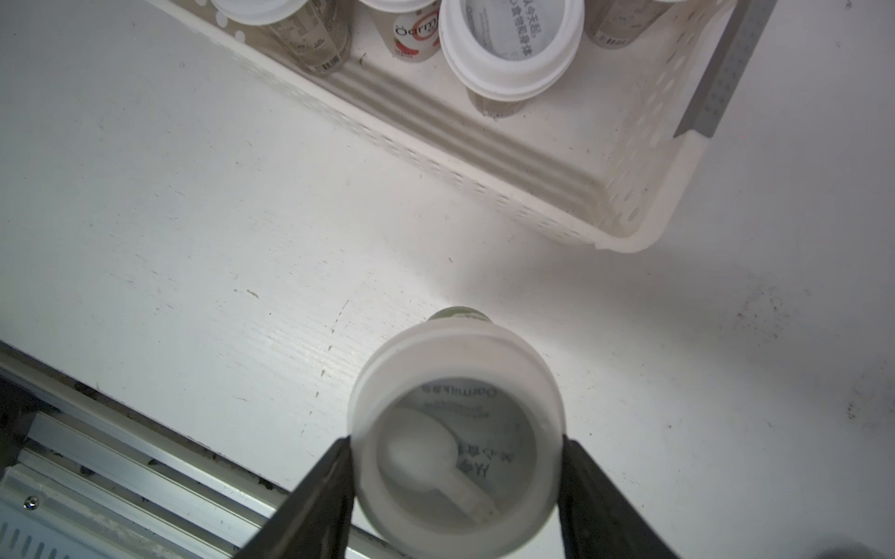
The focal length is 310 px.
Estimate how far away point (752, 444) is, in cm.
23.4
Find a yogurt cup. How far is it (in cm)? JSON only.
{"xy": [508, 41], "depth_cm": 16.0}
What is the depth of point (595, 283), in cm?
23.5
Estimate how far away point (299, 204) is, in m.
0.238
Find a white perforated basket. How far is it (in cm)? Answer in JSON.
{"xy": [585, 166], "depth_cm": 23.1}
